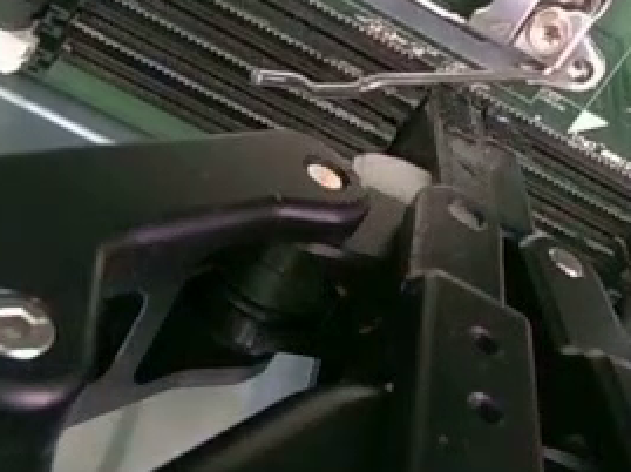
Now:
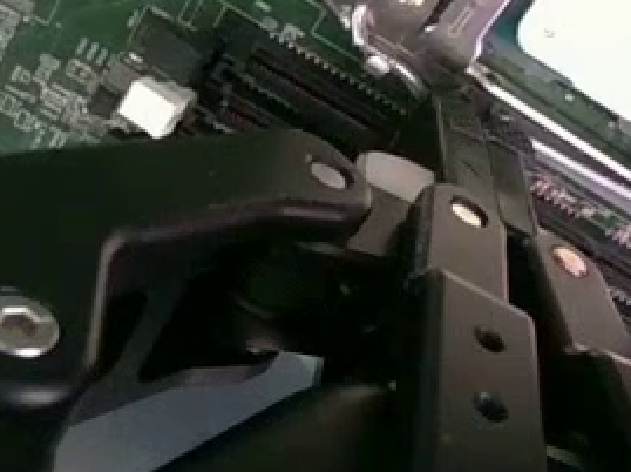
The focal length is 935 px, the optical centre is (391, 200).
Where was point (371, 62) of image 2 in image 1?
out of view
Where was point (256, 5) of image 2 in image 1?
out of view
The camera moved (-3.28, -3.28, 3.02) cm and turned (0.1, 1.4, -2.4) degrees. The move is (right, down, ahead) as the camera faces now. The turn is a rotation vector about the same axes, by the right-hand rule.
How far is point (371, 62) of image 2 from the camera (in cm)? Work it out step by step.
Match in image 1: out of view, so can't triangulate
Depth by eye ≈ 14.9 cm
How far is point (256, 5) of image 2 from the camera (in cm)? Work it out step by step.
Match in image 1: out of view, so can't triangulate
Depth by eye ≈ 14.9 cm
